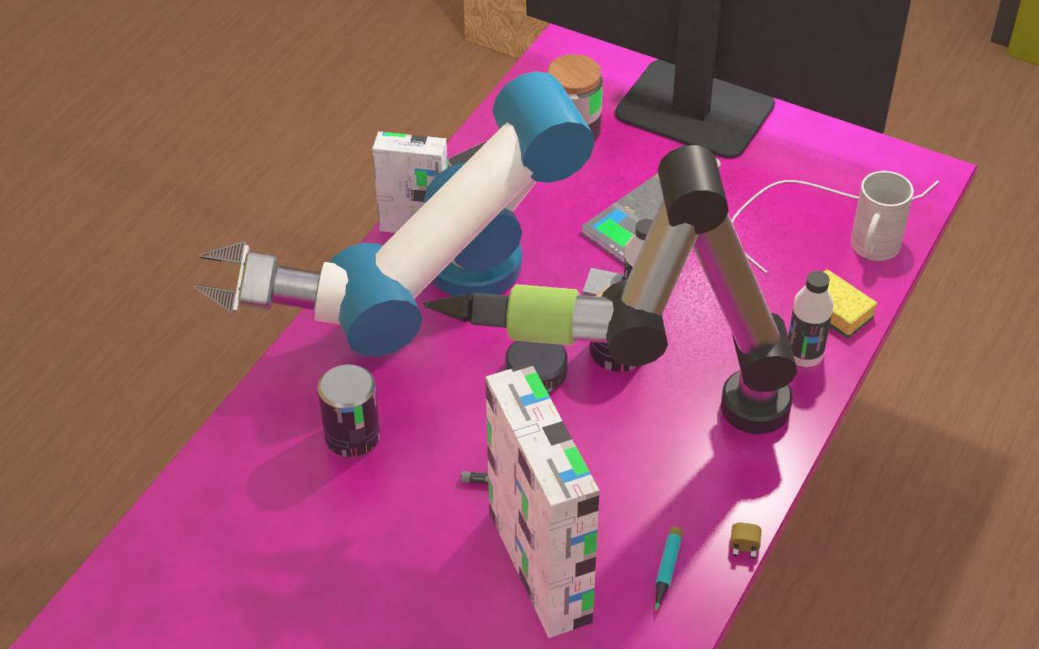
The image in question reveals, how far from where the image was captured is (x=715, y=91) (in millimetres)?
2731

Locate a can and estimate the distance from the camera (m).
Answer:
(349, 410), 2.170 m

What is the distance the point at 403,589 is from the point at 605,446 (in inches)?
13.49

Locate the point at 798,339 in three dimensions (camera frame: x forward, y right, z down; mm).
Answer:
(2316, 380, 20)

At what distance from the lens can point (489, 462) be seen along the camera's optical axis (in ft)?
6.888

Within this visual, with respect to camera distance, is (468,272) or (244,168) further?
(244,168)

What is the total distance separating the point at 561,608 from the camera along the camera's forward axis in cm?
202.0

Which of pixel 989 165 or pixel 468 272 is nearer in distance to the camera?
pixel 468 272

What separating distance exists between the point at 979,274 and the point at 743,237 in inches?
43.13

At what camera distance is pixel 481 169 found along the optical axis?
2.283 m

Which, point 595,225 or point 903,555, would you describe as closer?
point 595,225

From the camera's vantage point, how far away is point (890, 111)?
12.398 feet

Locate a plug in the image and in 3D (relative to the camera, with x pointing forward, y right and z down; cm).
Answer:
[745, 538], at (212.4, 28.3, 26.7)

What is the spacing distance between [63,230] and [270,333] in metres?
0.543

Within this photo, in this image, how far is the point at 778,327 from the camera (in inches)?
86.67

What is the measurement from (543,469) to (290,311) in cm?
157.3

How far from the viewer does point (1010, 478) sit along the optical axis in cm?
309.1

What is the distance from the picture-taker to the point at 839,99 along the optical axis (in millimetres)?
2553

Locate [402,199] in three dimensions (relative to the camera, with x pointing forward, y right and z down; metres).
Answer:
(2.475, -0.171, -0.183)
